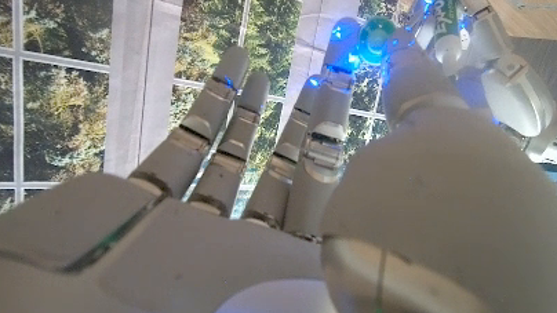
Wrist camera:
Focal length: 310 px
- Tell me the distance between point (x=535, y=91) and point (x=272, y=54). Use centimetres. Roughly is fine.
= 50
- Along the viewing direction, how far away is point (x=184, y=40) in centimetres? Roughly is fine.
= 56
- Estimate the distance that separates point (x=157, y=64) and point (x=509, y=83). Use centimetres. Roughly is fine.
= 52
- If I'm looking through this camera, how far away is point (x=509, y=83) in centimetres? Roughly is fine.
= 20
- Report the depth value at point (x=65, y=58). Use centimetres. Roughly is fine.
= 50
- What distance is point (x=157, y=64) from the camera at in centimetres? Roughly is fine.
= 56
- Tell me how far into the scene point (x=272, y=54) sits, measured from the camera. Use centimetres. Roughly is fine.
= 64
